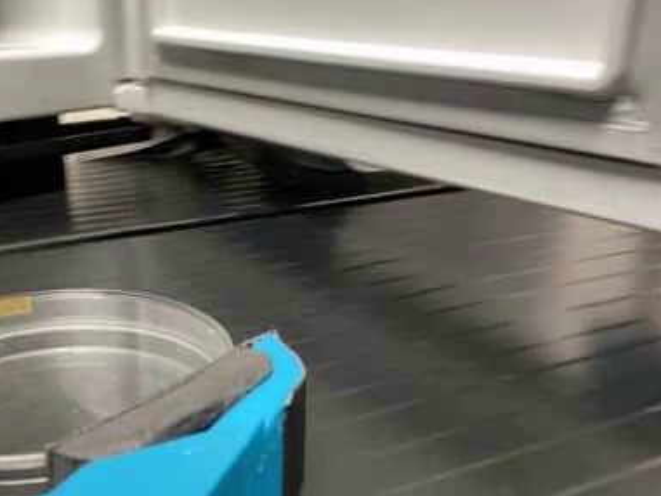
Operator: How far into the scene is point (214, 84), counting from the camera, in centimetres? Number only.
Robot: 40.8
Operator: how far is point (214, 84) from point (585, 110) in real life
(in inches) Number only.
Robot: 8.2
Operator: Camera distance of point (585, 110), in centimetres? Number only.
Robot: 26.0
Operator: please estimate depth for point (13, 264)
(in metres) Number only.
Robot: 0.320
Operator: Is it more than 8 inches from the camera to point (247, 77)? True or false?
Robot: true
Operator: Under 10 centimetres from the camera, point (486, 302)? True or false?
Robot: false
